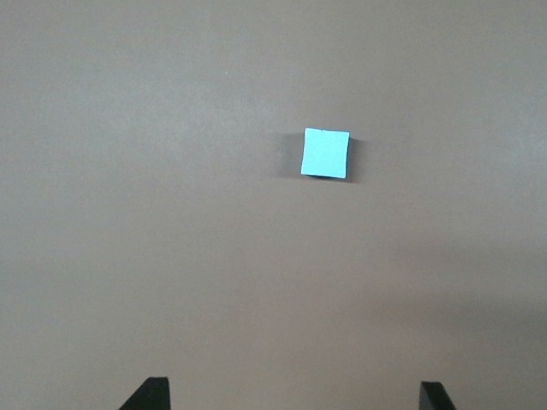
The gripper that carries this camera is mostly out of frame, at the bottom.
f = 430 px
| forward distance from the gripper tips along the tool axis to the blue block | 16 inches |
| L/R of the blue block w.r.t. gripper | right |
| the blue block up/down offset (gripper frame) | up: 6 inches |
